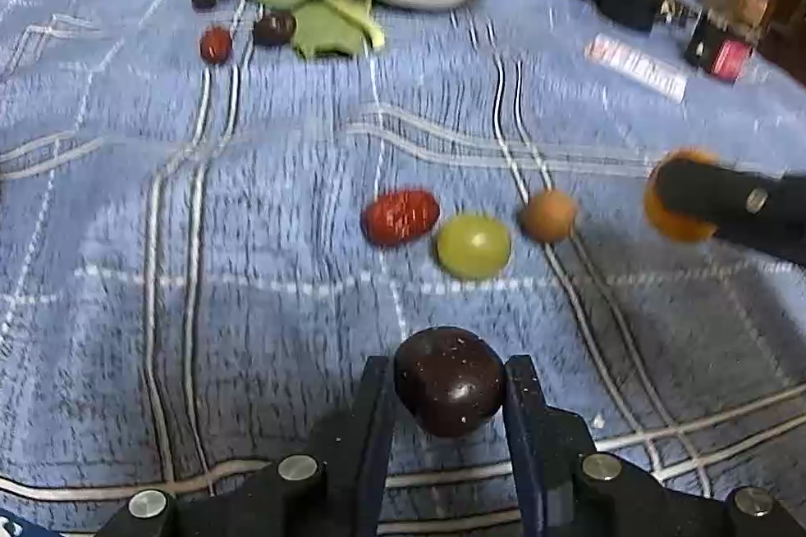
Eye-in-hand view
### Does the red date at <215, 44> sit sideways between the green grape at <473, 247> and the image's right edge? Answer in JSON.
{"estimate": "no"}

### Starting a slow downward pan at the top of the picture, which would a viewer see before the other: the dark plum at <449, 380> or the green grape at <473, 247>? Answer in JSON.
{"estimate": "the green grape"}

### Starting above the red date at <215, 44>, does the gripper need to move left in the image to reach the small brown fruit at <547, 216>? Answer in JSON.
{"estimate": "no"}

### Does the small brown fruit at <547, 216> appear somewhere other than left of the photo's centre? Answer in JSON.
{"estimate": "yes"}

